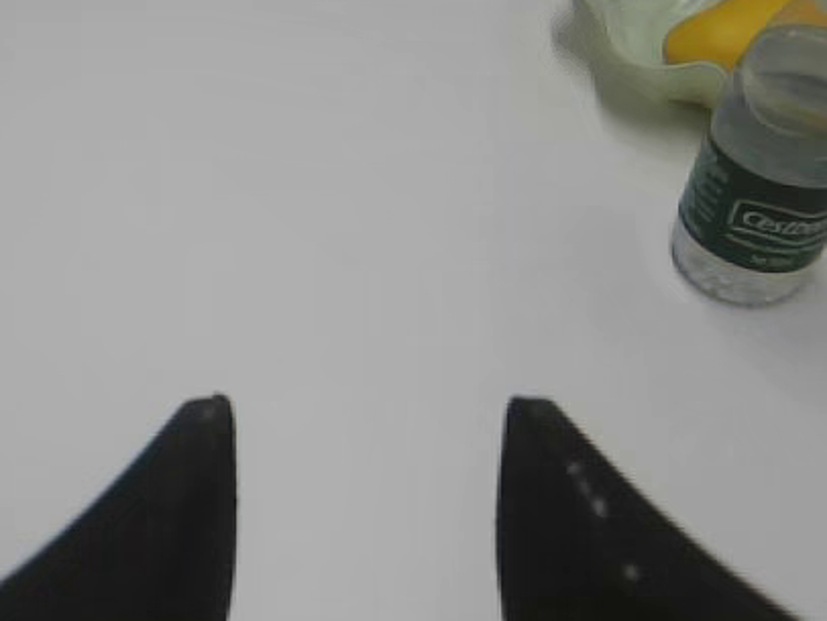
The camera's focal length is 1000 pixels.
Is the bottle located at <783, 161> to the gripper's left or to its right? Answer in a sentence.
Answer: Horizontally, the bottle located at <783, 161> is offset from the gripper to the right.
How far must the jaws travel forward to reach the level of the bottle located at <783, 161>? Answer in a sentence.
Answer: Looking down the gripper's axis, the fingertips are behind the bottle located at <783, 161> by 26.6 centimeters.
